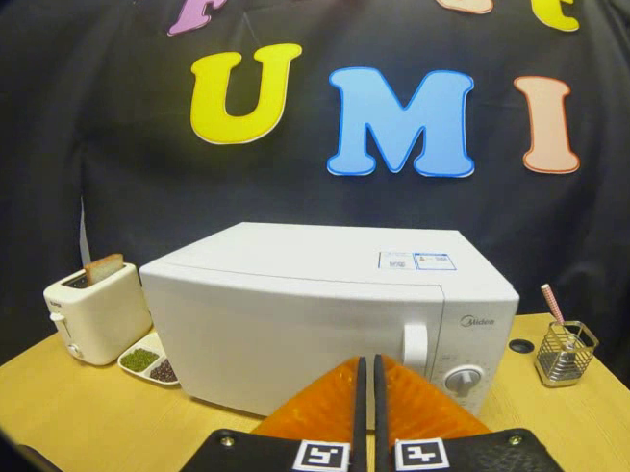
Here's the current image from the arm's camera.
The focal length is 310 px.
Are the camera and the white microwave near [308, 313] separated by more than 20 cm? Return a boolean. True
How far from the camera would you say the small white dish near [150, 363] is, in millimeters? The camera is 461 mm from the small white dish near [150, 363].
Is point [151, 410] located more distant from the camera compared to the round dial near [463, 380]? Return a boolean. True
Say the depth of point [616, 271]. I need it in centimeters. Looks like 47.5 cm.
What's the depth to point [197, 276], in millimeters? Around 293 mm.
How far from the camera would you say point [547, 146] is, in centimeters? 55.2 cm.
